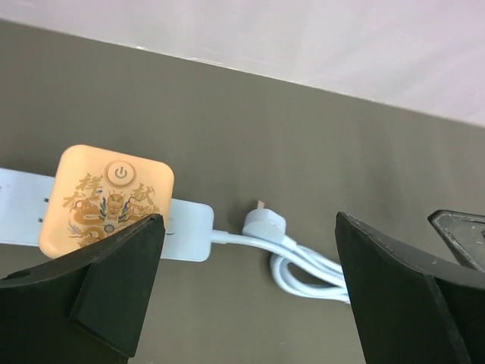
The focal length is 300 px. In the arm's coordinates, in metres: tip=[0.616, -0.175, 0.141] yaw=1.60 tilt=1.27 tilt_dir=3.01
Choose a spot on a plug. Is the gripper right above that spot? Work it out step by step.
Plug: at (263, 224)
Going straight down, the gripper lands at: (198, 244)
Offset right in the image ≈ 0.055 m
Offset up in the image ≈ 0.020 m
Image right, in the arm's axes = (cos(yaw), sin(yaw)) = (cos(1.60), sin(1.60)) = (-0.029, 1.000)
Image up, in the arm's axes = (-sin(yaw), cos(yaw)) = (-1.000, -0.029)
Move = offset right × image right + offset up × image up = 0.055 × (-0.029, 1.000) + 0.020 × (-1.000, -0.029) = (-0.022, 0.054) m
Goal = tip + move = (0.616, -0.175) + (-0.022, 0.054) = (0.594, -0.121) m
Length of the move = √((-0.022)² + 0.054²) = 0.058 m
Lined up (within 0.02 m)? 0.058 ≥ 0.02, so no
